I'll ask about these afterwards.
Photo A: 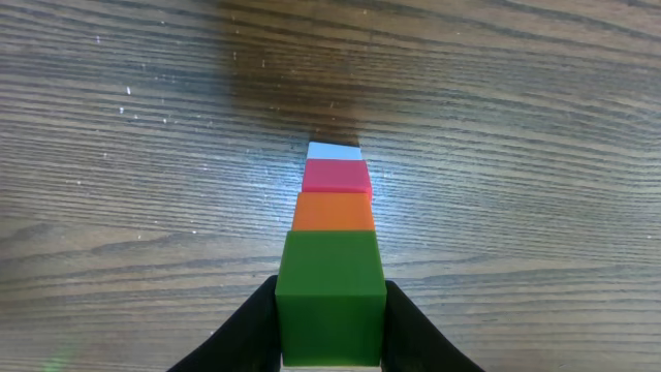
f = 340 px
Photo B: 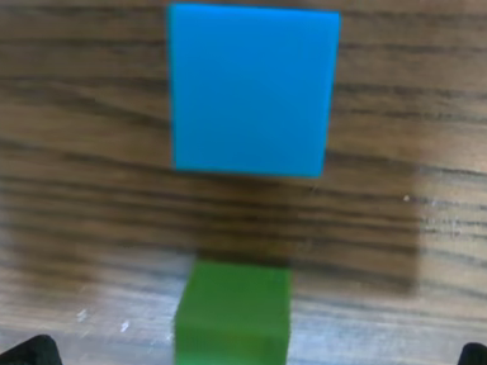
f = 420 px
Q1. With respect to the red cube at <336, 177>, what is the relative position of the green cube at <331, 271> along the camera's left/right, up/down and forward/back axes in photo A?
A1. left 0.2cm, down 2.4cm and back 4.4cm

